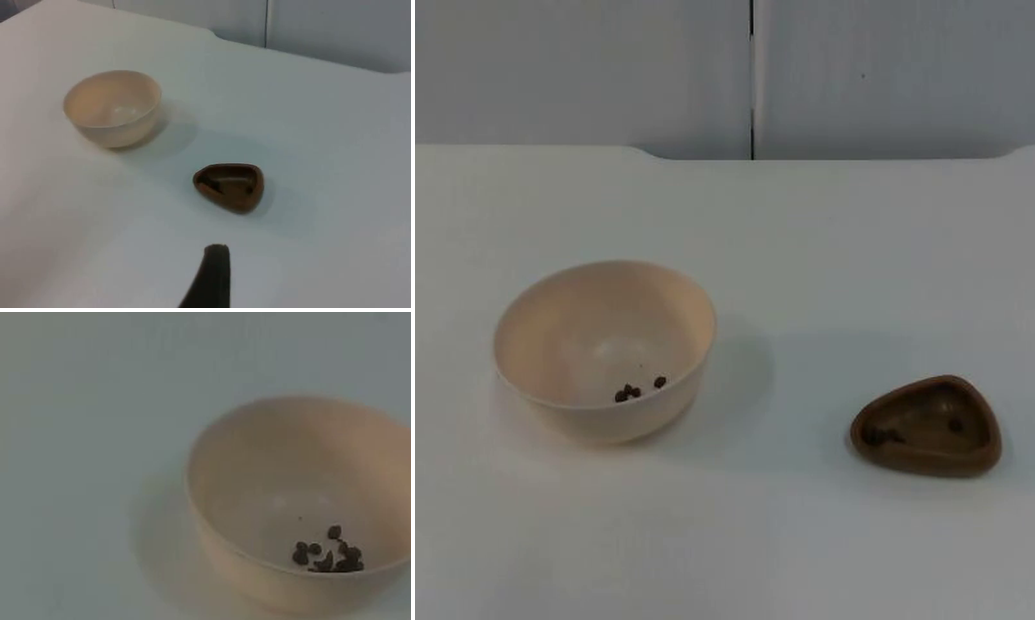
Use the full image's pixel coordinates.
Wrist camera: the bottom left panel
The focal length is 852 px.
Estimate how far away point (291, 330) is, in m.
0.682
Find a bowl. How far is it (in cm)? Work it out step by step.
Location: (318, 502)
Endpoints: (221, 576), (392, 418)
Apparent size = √((392 - 221)² + (576 - 418)²) = 233 px
Physical size ≈ 14.0 cm
Distance = focal length × physical size / apparent size = 852 × 14.0 / 233 = 51.2 cm
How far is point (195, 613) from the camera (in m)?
0.493
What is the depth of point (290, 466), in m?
0.533
